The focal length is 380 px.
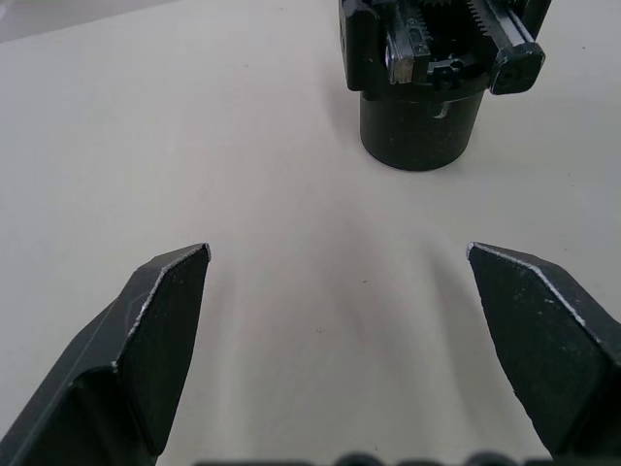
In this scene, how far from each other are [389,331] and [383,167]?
0.243ft

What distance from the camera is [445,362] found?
4.52 inches

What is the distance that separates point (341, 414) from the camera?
0.363 feet

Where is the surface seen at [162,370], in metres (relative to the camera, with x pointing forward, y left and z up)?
(0.070, 0.027, -0.025)

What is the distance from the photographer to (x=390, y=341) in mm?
121

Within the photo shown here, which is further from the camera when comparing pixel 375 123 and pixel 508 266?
pixel 375 123

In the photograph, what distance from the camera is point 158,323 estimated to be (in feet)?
0.226

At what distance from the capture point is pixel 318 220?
15.3cm

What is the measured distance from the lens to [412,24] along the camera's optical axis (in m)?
0.117

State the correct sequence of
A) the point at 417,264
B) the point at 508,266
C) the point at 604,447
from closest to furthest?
1. the point at 604,447
2. the point at 508,266
3. the point at 417,264

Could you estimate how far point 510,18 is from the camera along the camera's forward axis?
108 mm

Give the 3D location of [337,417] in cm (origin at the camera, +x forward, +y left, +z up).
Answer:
(11.0, -0.8, -5.3)

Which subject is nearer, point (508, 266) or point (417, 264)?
point (508, 266)

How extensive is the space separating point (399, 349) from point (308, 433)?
37 mm

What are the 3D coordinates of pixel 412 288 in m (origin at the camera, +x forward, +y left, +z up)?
(0.130, -0.035, -0.019)

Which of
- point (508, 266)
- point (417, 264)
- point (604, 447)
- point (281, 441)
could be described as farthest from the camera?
point (417, 264)

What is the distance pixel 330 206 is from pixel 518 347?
0.092 m

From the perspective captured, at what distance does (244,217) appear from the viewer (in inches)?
6.27

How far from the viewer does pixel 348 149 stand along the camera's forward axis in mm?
175

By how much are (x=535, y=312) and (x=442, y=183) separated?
9.1 cm

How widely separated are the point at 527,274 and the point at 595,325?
1.6cm

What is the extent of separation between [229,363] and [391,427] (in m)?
0.053

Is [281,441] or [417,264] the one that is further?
[417,264]
